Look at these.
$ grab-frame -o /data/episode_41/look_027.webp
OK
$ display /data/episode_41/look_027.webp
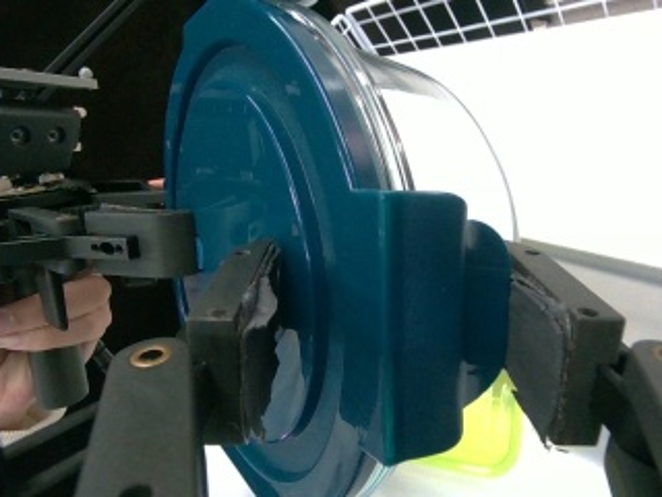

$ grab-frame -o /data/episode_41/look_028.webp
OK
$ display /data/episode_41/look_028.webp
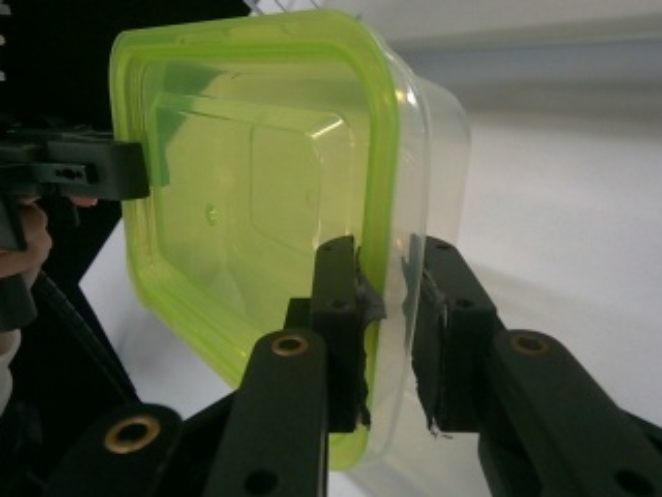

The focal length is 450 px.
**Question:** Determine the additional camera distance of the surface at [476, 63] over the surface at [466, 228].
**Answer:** ~3.8cm.

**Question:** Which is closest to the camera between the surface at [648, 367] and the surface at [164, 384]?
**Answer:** The surface at [648, 367].

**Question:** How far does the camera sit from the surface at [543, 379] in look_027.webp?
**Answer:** ~7.4cm.

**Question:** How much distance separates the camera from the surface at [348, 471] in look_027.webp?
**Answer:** ~9.1cm.

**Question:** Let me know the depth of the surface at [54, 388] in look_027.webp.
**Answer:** ~24.6cm.

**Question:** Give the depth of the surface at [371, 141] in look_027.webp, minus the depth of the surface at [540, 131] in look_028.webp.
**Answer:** -12.0cm.

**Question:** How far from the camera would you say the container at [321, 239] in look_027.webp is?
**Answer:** ~8.5cm.

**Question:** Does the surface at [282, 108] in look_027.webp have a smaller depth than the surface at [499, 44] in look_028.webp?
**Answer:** Yes.

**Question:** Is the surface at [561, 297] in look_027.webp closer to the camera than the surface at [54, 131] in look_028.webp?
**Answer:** Yes.

